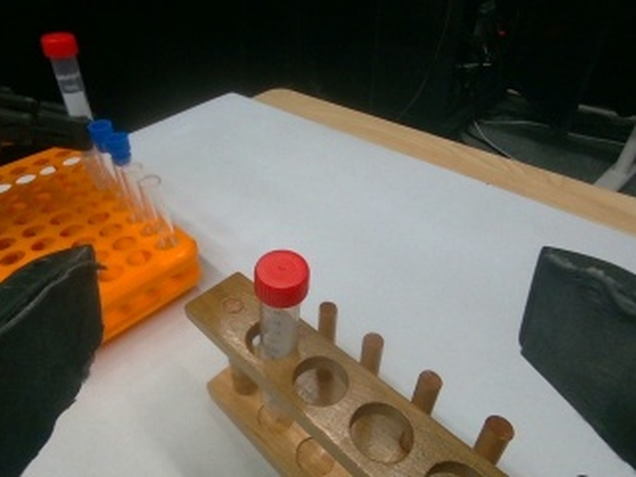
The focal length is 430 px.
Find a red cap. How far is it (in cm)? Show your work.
Pixel: (283, 271)
Edges: (282, 251), (282, 307)
Size in the image = 307 − 251 = 56 px
True size ≈ 2.1 cm
Depth = focal length × true size / size in the image = 430 × 2.1 / 56 = 16.1 cm
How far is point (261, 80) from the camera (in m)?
1.589
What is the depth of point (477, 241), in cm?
35.9
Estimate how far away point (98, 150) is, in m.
0.317
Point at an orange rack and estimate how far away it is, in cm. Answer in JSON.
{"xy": [32, 211], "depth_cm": 35.6}
